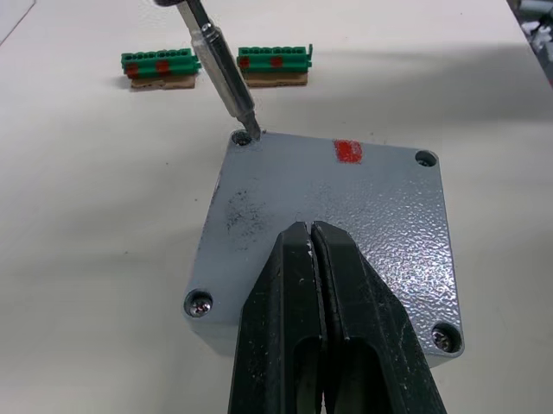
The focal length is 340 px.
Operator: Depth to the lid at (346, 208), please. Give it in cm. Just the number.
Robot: 10.8
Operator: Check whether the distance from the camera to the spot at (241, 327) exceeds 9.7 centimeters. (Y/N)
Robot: N.
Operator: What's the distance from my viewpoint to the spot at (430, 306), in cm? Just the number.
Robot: 9.0
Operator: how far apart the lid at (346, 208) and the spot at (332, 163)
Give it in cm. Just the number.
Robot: 1.9
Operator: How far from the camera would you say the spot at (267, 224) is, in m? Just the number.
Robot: 0.104
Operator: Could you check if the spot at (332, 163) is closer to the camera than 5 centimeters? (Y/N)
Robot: N.
